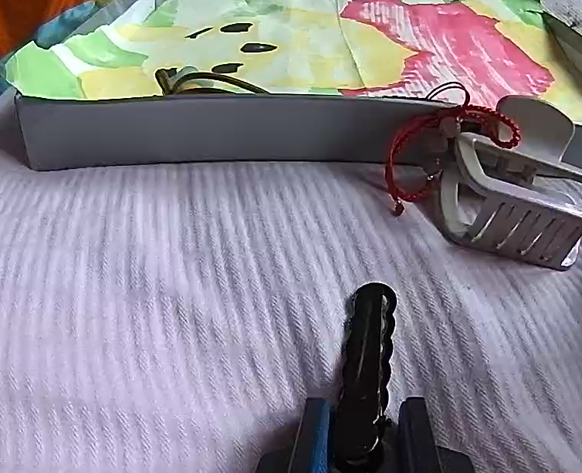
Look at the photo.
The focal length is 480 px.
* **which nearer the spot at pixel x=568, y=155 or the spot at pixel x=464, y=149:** the spot at pixel x=464, y=149
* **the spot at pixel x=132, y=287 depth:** 13.2 cm
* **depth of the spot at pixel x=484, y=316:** 13.1 cm
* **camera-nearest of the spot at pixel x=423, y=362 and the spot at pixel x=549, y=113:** the spot at pixel x=423, y=362
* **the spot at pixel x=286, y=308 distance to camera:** 13.0 cm
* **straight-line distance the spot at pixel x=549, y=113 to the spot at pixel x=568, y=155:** 3.6 cm
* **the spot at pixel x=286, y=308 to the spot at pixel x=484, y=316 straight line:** 5.9 cm
